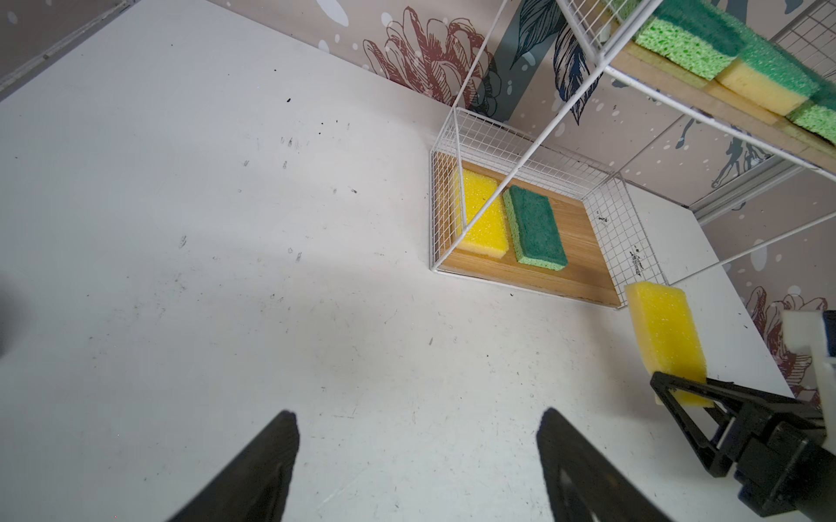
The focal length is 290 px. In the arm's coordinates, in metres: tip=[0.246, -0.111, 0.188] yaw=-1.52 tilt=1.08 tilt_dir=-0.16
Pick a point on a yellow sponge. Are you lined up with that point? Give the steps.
Yellow sponge: pixel (660, 312)
Spot straight below the gripper: (330, 445)
Offset right in the picture ≈ 0.313 m
Offset up in the picture ≈ 0.109 m
Picture right, in the arm's axes = (cos(yaw), sin(yaw)) = (cos(-1.52), sin(-1.52)) = (0.051, -0.999)
Picture up, in the arm's axes = (-sin(yaw), cos(yaw)) = (0.999, 0.051)
Move = offset right × picture right + offset up × picture up = 0.313 × (0.051, -0.999) + 0.109 × (0.999, 0.051) = (0.125, -0.307) m
New position = tip + move = (0.246, -0.111) + (0.125, -0.307) = (0.371, -0.418) m
Length of the move = √(0.125² + (-0.307)²) = 0.331 m
Lined up (within 0.02 m)? 0.331 ≥ 0.02, so no
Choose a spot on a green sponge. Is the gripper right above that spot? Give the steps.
Green sponge: pixel (538, 247)
Spot straight below the gripper: (330, 445)
Offset right in the picture ≈ 0.234 m
Offset up in the picture ≈ 0.208 m
Picture right, in the arm's axes = (cos(yaw), sin(yaw)) = (cos(-1.52), sin(-1.52)) = (0.051, -0.999)
Picture up, in the arm's axes = (-sin(yaw), cos(yaw)) = (0.999, 0.051)
Move = offset right × picture right + offset up × picture up = 0.234 × (0.051, -0.999) + 0.208 × (0.999, 0.051) = (0.220, -0.223) m
New position = tip + move = (0.246, -0.111) + (0.220, -0.223) = (0.466, -0.334) m
Length of the move = √(0.220² + (-0.223)²) = 0.313 m
Lined up (within 0.02 m)? 0.313 ≥ 0.02, so no
